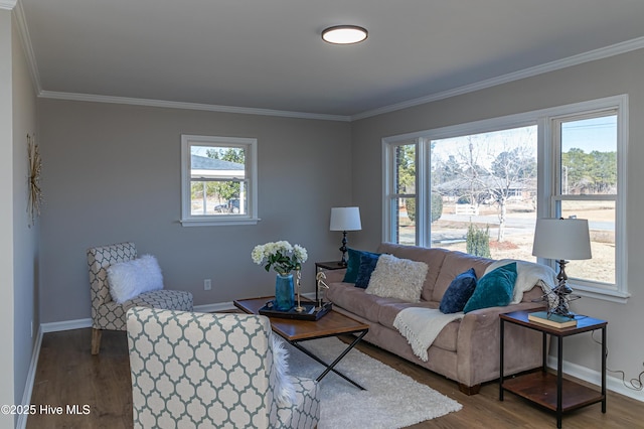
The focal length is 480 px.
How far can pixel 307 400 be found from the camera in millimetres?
2377

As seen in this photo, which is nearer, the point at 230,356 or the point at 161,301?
the point at 230,356

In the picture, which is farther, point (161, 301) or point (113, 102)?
point (113, 102)

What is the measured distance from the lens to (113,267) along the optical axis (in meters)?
4.28

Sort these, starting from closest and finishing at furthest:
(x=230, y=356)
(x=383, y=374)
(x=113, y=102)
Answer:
1. (x=230, y=356)
2. (x=383, y=374)
3. (x=113, y=102)

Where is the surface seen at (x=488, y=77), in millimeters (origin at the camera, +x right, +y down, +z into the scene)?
(1504, -1240, 4301)

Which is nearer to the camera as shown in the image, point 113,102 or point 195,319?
point 195,319

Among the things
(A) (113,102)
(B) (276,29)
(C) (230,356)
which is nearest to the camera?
(C) (230,356)

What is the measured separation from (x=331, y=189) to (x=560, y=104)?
10.7 feet

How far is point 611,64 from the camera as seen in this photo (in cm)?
349

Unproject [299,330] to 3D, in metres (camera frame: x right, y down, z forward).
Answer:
(-0.15, 0.78, 3.19)

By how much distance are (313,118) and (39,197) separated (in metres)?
3.32

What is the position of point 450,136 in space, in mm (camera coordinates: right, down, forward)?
(1336, -812, 4961)

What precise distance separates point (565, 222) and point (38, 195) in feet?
14.5

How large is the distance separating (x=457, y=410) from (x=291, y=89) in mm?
3269

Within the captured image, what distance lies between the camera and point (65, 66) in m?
3.94

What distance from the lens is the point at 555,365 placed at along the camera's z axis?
3.85m

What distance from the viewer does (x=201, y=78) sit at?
4320mm

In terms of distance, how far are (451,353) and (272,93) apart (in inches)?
122

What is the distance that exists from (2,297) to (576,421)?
3482mm

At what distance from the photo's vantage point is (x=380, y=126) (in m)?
5.96

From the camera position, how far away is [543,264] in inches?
157

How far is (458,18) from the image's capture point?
9.58ft
